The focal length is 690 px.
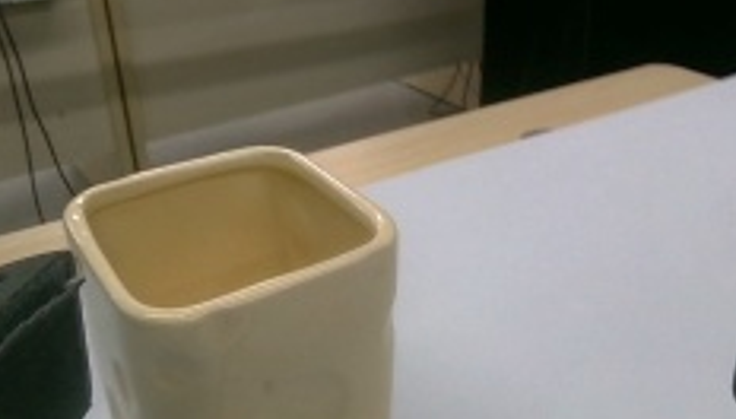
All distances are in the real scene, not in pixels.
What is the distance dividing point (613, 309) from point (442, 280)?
8.5 cm

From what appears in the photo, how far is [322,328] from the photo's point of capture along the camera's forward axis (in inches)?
7.33

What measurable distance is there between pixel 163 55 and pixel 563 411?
135.6 cm

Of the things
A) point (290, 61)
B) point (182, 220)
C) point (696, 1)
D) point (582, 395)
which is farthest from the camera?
point (290, 61)

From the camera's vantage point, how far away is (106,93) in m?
1.41

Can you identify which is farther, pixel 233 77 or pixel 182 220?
pixel 233 77

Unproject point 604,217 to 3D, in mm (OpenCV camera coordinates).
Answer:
(142, 5, 420)

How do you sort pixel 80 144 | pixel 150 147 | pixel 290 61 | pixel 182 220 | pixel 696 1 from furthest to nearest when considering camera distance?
pixel 290 61, pixel 150 147, pixel 80 144, pixel 696 1, pixel 182 220

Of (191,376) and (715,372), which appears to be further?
(715,372)

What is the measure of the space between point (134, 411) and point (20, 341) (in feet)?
0.40

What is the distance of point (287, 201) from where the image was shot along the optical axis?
245mm

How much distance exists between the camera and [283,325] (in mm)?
178

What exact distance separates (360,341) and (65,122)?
1350 mm

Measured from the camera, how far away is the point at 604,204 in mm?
432

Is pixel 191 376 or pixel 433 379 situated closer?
pixel 191 376

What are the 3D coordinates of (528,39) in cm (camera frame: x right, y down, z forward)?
(34.0, -36.2, 149.4)

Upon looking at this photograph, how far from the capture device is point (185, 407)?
0.17m

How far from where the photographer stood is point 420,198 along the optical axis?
43.9cm

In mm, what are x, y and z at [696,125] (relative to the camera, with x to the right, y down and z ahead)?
(253, -65, 541)

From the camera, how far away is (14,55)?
126.8 centimetres

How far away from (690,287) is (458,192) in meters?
0.15

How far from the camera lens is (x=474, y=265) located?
1.226 feet

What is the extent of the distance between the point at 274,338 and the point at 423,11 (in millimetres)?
1732
